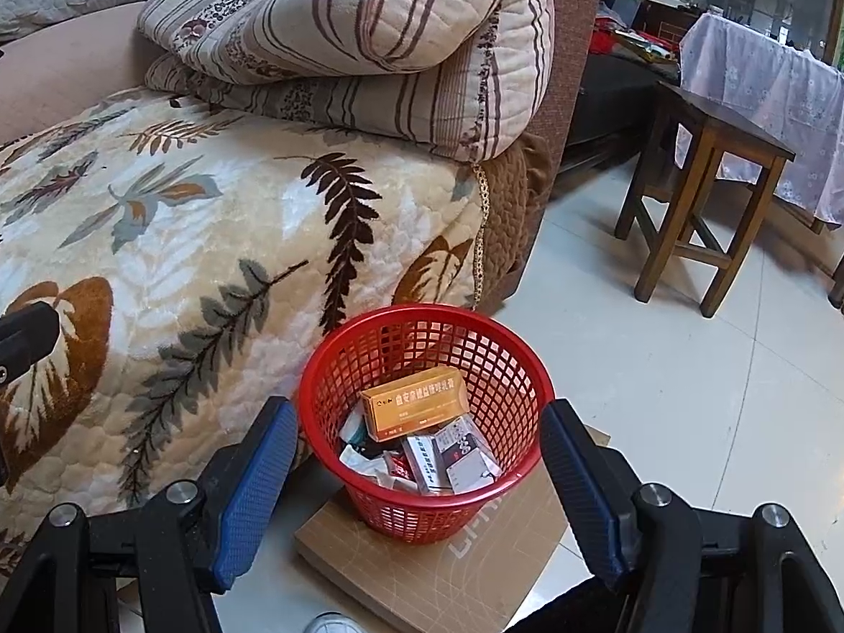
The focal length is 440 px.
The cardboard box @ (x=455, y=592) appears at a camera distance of 36.6 cm.
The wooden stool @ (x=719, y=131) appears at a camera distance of 69.4 cm.
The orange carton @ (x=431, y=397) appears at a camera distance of 41.8 cm.
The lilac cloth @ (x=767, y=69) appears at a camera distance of 97.6 cm.
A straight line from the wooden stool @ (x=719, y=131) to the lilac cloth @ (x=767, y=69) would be 74.2 cm long.
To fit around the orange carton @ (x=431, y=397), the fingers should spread 5.4 cm.
